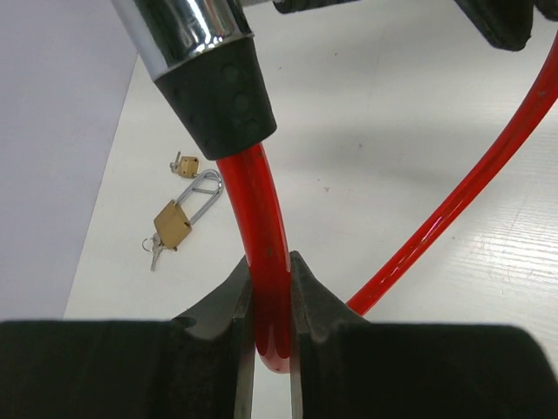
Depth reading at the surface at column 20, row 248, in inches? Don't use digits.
Twenty inches
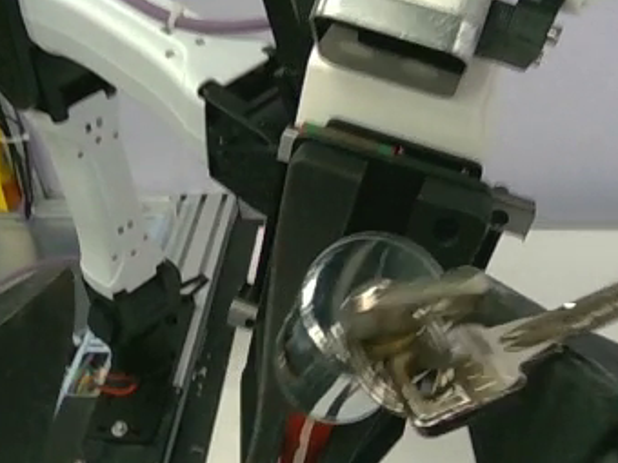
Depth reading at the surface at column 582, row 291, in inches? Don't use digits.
Thirty-two inches
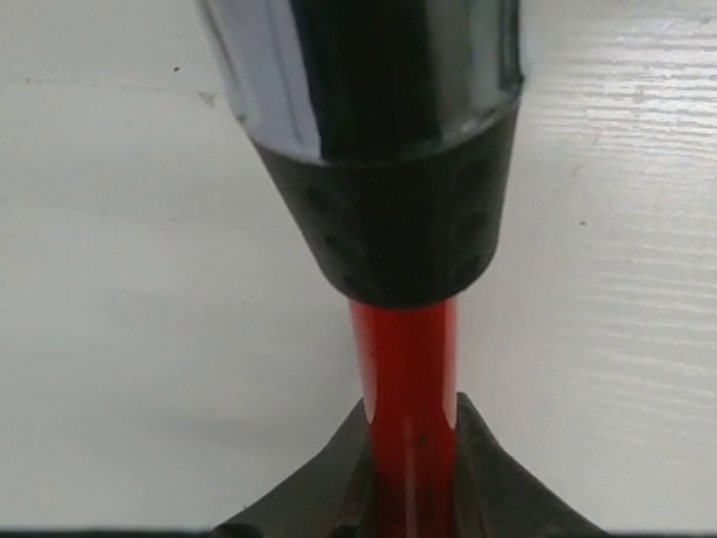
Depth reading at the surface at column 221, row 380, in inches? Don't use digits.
Eleven inches
